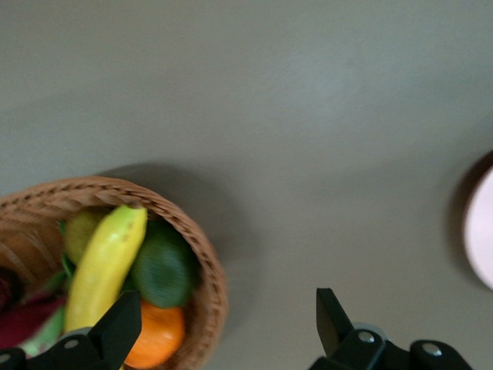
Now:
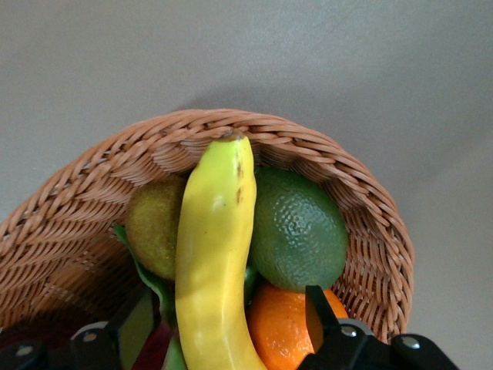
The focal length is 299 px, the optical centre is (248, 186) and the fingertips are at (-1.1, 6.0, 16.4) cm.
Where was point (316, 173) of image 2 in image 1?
[184, 237]
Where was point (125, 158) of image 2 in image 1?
[78, 193]
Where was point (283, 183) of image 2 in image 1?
[163, 237]
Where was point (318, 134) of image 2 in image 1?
[189, 220]
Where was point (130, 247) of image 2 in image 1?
[63, 241]
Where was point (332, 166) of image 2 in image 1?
[190, 239]
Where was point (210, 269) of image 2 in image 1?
[96, 271]
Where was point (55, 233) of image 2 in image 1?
[22, 216]
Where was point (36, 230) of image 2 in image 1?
[11, 212]
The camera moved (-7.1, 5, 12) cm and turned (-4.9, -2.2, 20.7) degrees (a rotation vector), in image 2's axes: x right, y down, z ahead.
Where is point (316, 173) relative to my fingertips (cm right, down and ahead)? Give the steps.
Match in image 1: (184, 237)
Lens distortion: small
Corrected for the turn = (184, 237) rotated by (4.9, 2.2, -20.7) degrees = (214, 228)
Disparity in x = 214 - 316 = -102 px
Pixels from centre = 214 - 248 = -34 px
Depth = (focal length · move right - pixels from centre · move ahead) / disparity = (299 · (-7.1) - (-34) · 12) / (-102) = (-2122.9 - (-408)) / (-102) = -1714.9 / (-102) = 16.8 cm
Right of the camera = (x - centre x) · depth / focal length = (316 - 248) · 16.8 / 299 = 3.8 cm
Down from the camera = (y - centre y) · depth / focal length = (173 - 186) · 16.8 / 299 = -0.7 cm
From the fingertips = (right, down, depth) - fingertips = (3.8, -0.7, 16.8) - (-1.1, 6.0, 16.4) = (4.9, -6.7, 0.4) cm
If I closed now, would that point be between the fingertips? no
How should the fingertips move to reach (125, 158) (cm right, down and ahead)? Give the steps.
Match in image 1: (78, 193)
Lens distortion: small
Corrected for the turn = (78, 193) rotated by (4.9, 2.2, -20.7) degrees = (102, 224)
Disparity in y = 224 - 158 = 66 px
Pixels from centre = 224 - 186 = 38 px
Depth = (focal length · move down - pixels from centre · move ahead) / disparity = (299 · 5 - 38 · 12) / 66 = (1495 - 456) / 66 = 1039 / 66 = 15.7 cm
Right of the camera = (x - centre x) · depth / focal length = (125 - 248) · 15.7 / 299 = -6.5 cm
Down from the camera = (y - centre y) · depth / focal length = (158 - 186) · 15.7 / 299 = -1.5 cm
From the fingertips = (right, down, depth) - fingertips = (-6.5, -1.5, 15.7) - (-1.1, 6.0, 16.4) = (-5.4, -7.5, -0.7) cm
If I closed now, would that point be between the fingertips? no
